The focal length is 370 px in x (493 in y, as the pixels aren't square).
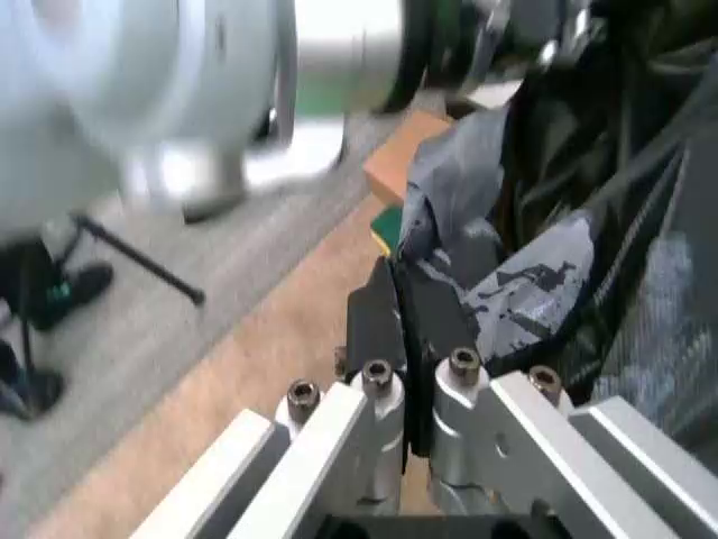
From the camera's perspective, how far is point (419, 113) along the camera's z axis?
2.911 ft

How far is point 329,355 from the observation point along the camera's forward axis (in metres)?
0.686

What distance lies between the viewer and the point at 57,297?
1047mm
